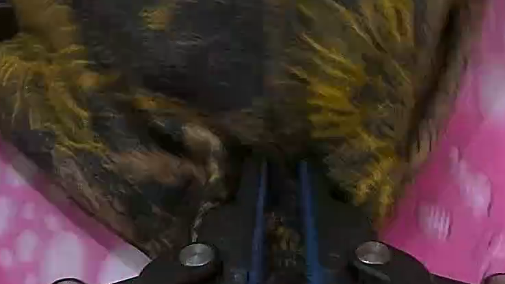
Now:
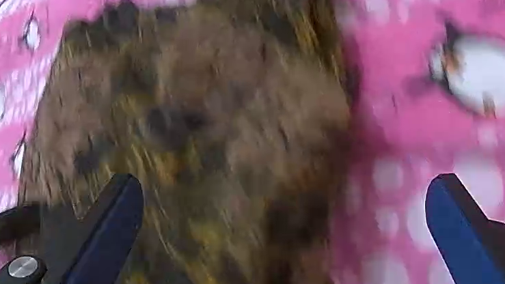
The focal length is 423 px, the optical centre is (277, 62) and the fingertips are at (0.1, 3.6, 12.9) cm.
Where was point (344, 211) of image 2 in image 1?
[483, 11]
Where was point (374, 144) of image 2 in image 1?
out of view
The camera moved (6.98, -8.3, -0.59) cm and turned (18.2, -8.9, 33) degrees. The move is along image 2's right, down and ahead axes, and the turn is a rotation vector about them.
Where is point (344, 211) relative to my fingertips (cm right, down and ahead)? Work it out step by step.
In image 1: (483, 11)
Lens distortion: too large to triangulate
Depth by eye ≈ 16.1 cm
Right of the camera ≈ 2.7 cm
Down from the camera ≈ 6.0 cm
Offset = (right, down, depth) - fingertips = (2.7, 6.0, 16.1) - (0.1, 3.6, 12.9) = (2.6, 2.4, 3.2) cm
Between the fingers? no
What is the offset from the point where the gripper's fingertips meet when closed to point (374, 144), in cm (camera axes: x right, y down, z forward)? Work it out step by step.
In image 1: out of view, so can't triangulate
Depth by eye ≈ 17.0 cm
Right of the camera = (x - centre x) × depth / focal length = (374 - 277) × 17.0 / 423 = 3.9 cm
Down from the camera = (y - centre y) × depth / focal length = (144 - 62) × 17.0 / 423 = 3.3 cm
Offset = (right, down, depth) - fingertips = (3.9, 3.3, 17.0) - (0.1, 3.6, 12.9) = (3.8, -0.3, 4.1) cm
Between the fingers? no
